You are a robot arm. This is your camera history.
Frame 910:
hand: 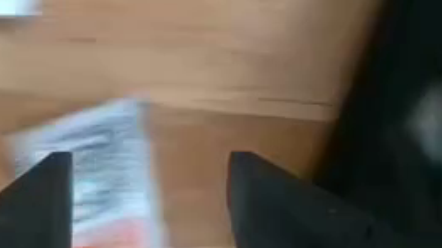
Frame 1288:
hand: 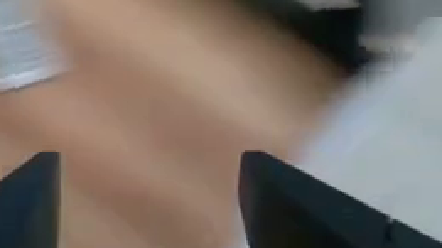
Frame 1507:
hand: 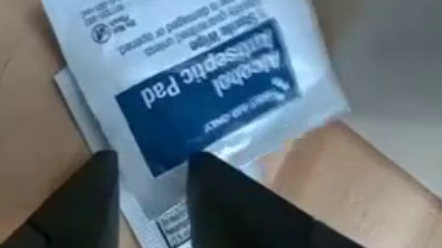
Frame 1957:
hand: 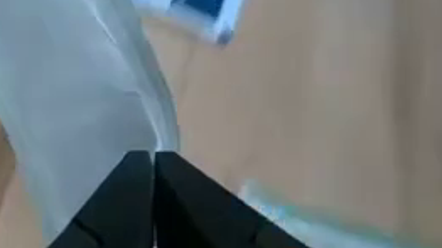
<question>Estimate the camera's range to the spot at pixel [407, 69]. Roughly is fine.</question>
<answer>23 centimetres</answer>
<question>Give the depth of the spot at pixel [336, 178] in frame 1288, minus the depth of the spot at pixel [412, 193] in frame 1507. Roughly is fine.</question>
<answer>16 centimetres</answer>
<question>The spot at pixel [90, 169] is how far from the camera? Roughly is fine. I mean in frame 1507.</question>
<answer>9 centimetres</answer>
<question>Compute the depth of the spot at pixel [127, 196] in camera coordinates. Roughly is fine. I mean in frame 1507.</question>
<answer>10 centimetres</answer>
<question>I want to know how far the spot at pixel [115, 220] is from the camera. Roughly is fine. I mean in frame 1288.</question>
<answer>25 centimetres</answer>
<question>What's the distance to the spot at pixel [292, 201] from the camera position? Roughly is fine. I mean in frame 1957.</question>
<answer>19 centimetres</answer>
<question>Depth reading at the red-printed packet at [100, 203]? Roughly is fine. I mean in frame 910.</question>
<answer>15 centimetres</answer>
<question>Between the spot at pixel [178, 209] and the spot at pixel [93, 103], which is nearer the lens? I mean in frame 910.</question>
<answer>the spot at pixel [93, 103]</answer>
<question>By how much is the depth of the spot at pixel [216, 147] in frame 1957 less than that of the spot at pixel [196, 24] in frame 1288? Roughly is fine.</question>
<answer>11 centimetres</answer>
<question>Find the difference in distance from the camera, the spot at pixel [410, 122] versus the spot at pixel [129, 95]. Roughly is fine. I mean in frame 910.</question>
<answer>4 centimetres</answer>
